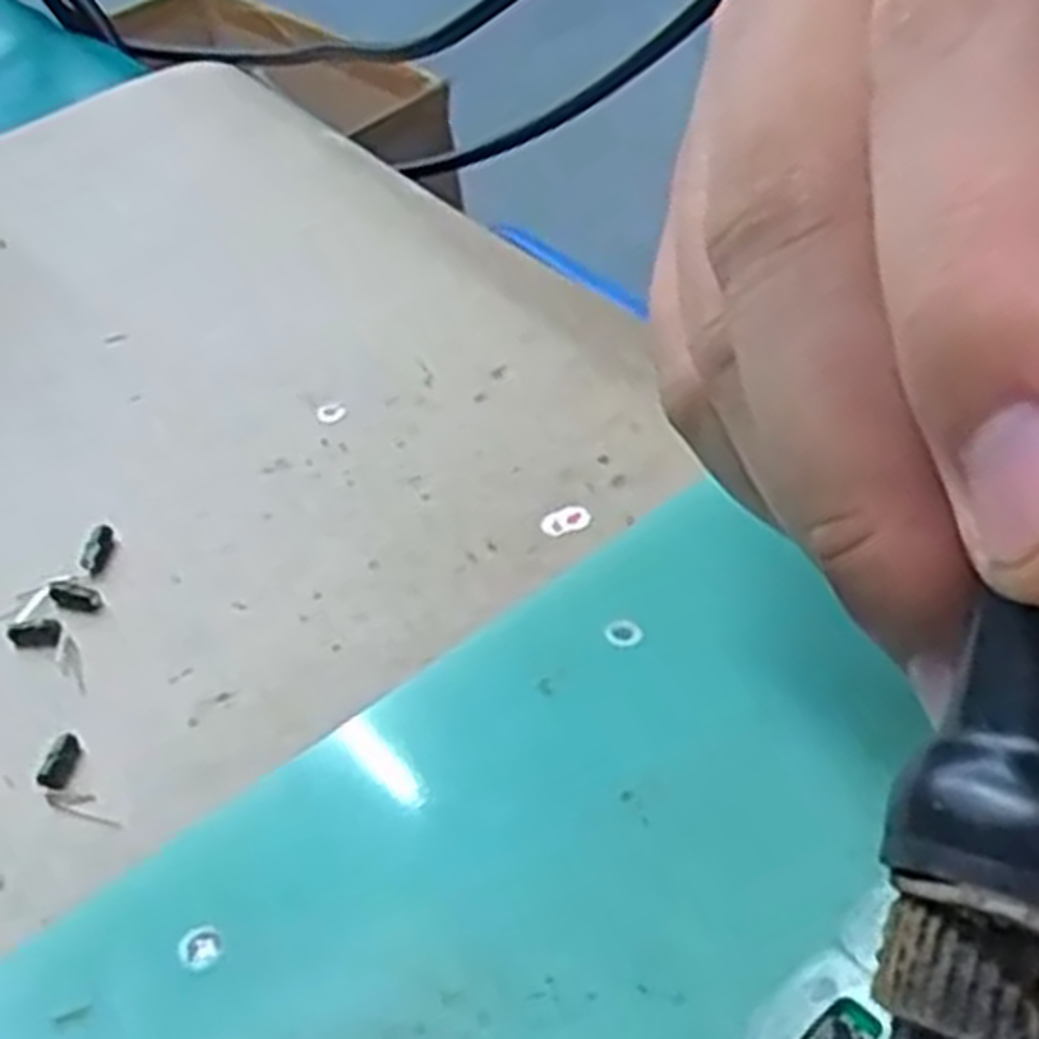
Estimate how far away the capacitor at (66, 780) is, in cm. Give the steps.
Endpoints: (65, 732), (108, 828)
True span ≈ 1.7 cm
Span in the image = √((108 - 65)² + (828 - 732)²) = 105 px
Focal length ≈ 1360 px
Distance from the camera = focal length · true span / span in the image = 1360 · 1.7 / 105 = 22.0 cm
